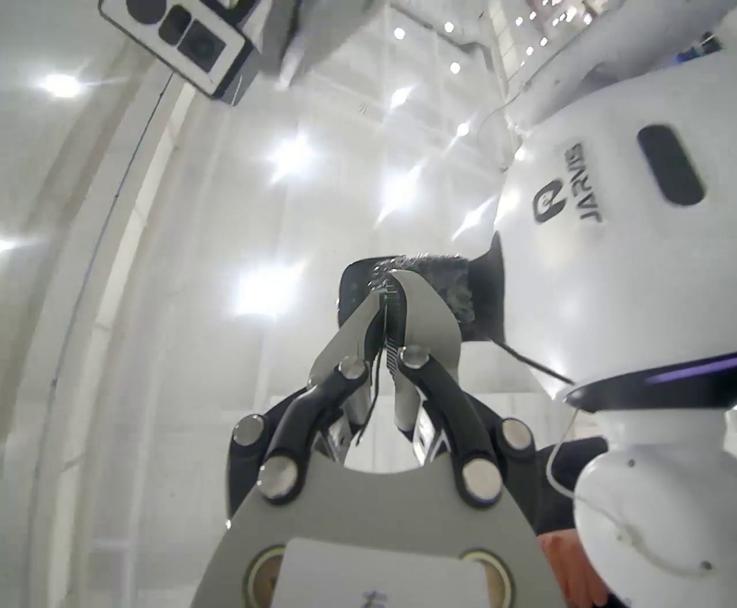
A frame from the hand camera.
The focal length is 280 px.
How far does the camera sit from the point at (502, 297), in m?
0.338 metres

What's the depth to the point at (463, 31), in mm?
4742 millimetres

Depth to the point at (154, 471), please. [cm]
301.9 centimetres

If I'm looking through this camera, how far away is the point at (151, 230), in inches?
129.0 inches

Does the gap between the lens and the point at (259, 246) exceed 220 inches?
No

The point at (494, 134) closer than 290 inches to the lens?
Yes

